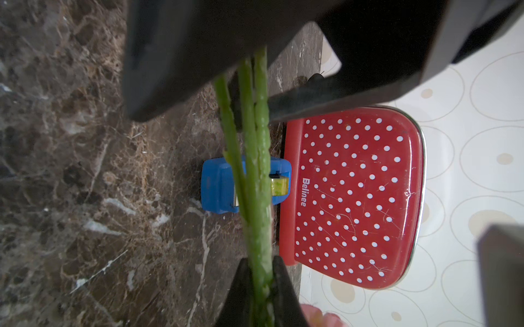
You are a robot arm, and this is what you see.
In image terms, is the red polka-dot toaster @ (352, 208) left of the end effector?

no

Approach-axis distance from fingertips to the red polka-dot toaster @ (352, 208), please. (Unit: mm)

139 mm in the pointing direction.

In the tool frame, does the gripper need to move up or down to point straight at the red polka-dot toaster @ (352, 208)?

Shift down.

